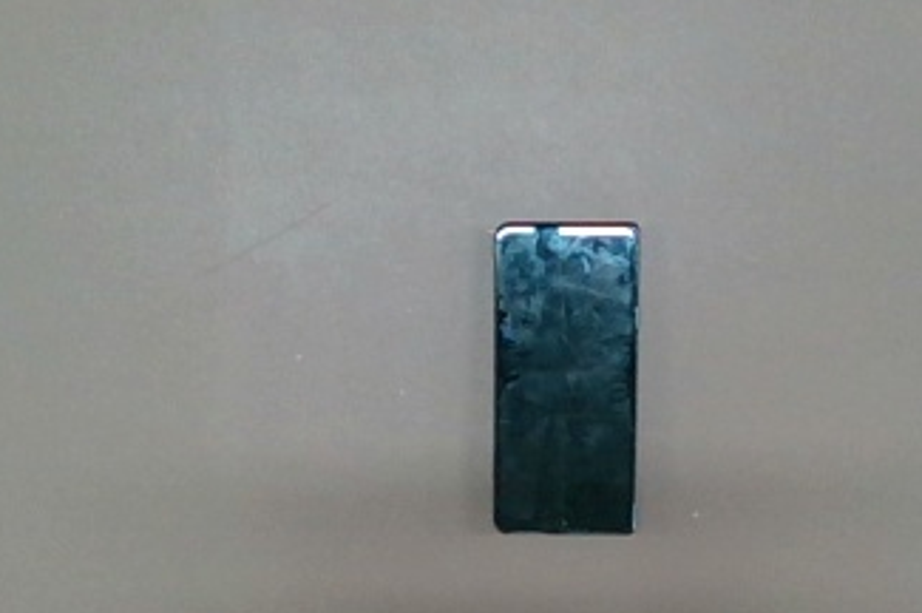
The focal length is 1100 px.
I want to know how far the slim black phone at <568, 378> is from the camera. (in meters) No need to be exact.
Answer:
0.55 m.
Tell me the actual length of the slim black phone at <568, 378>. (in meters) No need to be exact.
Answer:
0.15 m.
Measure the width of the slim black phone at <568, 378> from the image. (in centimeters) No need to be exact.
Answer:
7 cm.
